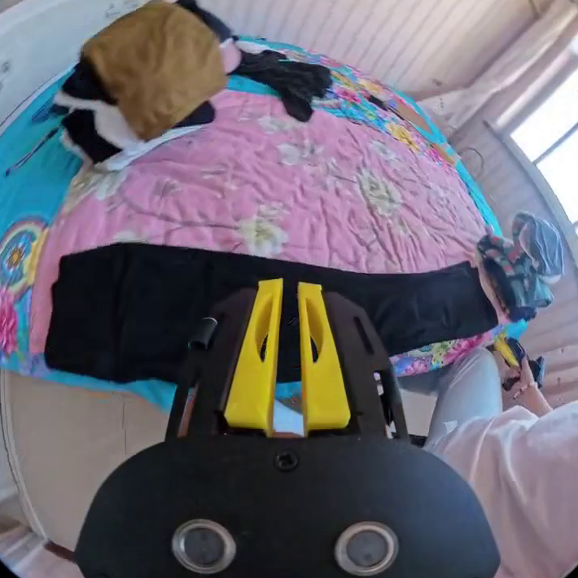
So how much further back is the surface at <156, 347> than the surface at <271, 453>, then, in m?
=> 0.297
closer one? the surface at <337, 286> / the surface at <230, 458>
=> surface at <230, 458>
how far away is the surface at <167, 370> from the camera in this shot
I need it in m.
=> 0.347
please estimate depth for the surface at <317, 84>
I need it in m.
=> 0.822
